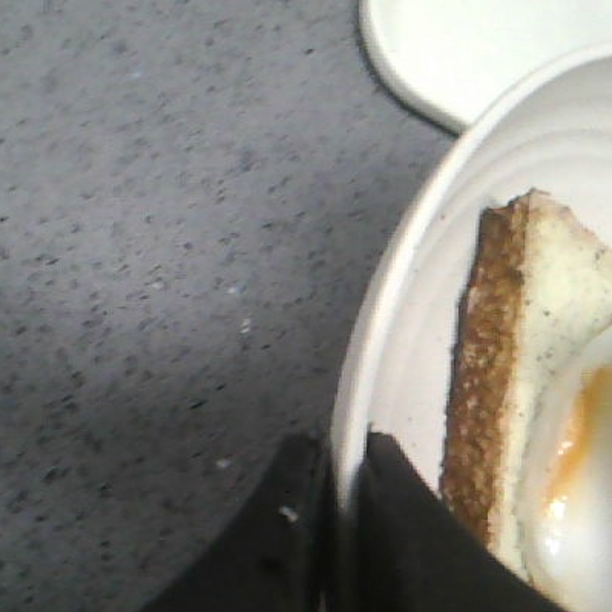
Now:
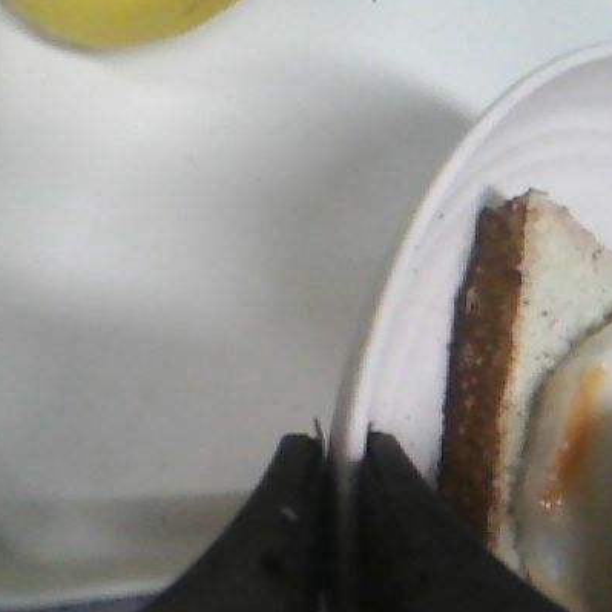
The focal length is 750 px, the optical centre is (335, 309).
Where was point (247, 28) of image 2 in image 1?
out of view
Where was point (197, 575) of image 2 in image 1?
on the gripper
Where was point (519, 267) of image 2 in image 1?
moved
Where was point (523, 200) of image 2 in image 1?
moved
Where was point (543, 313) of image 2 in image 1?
moved
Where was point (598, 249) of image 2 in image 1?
moved
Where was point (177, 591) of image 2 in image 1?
on the gripper
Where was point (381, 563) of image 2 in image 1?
on the gripper
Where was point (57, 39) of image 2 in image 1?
out of view
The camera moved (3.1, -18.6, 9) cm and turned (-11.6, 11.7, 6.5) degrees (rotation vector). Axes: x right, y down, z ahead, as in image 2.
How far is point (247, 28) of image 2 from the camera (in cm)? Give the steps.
Match in image 1: out of view, so can't triangulate
Depth ≈ 23.4 cm
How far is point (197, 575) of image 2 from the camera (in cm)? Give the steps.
Match in image 1: it moves with the camera, so can't triangulate
Depth ≈ 7.9 cm
